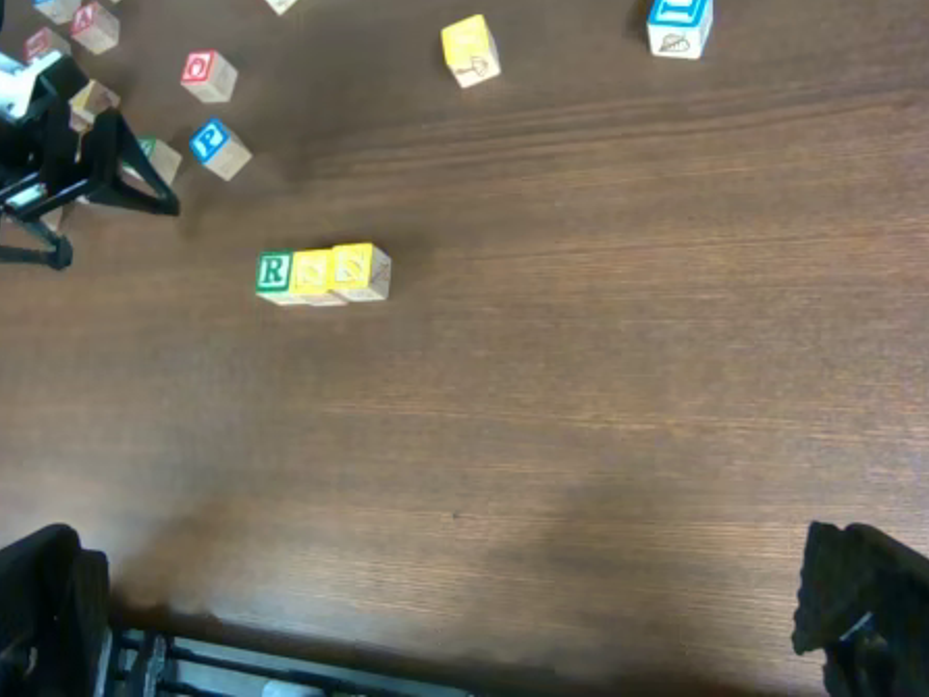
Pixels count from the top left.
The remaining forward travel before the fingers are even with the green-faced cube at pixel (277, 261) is 382 millimeters.
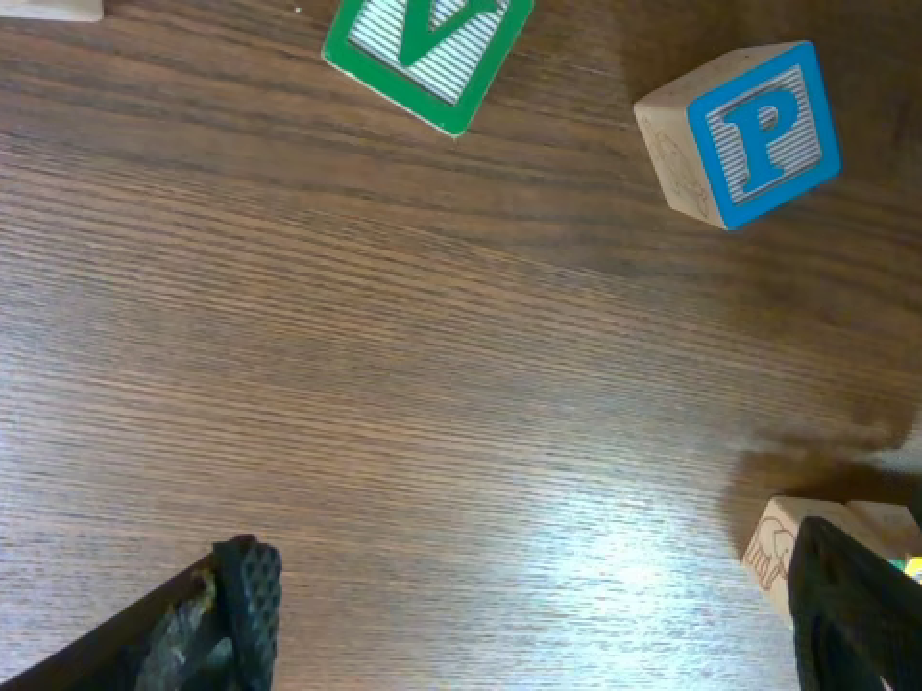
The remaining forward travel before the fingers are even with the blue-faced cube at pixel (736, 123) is 68 millimeters.
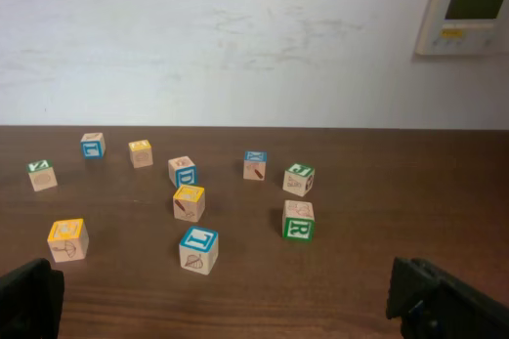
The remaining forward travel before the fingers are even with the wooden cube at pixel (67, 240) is 181 millimeters.
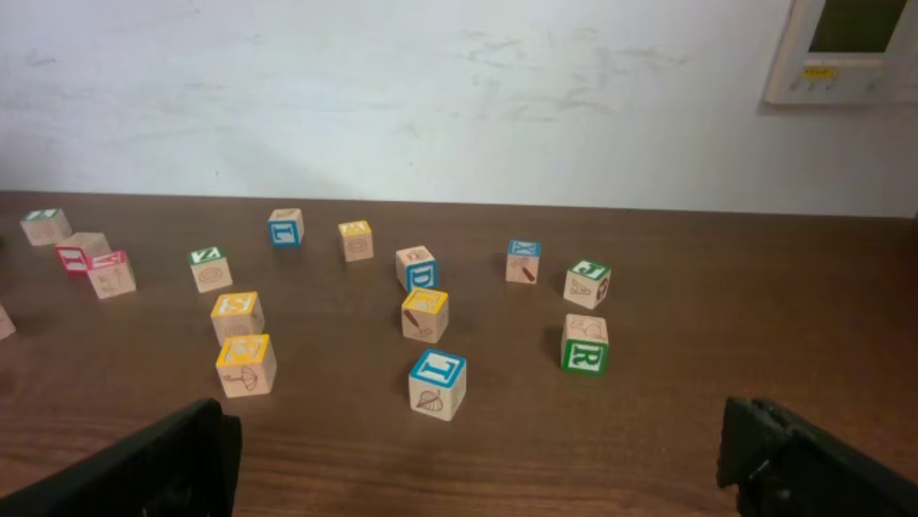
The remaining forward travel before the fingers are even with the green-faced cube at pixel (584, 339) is 213 millimeters.
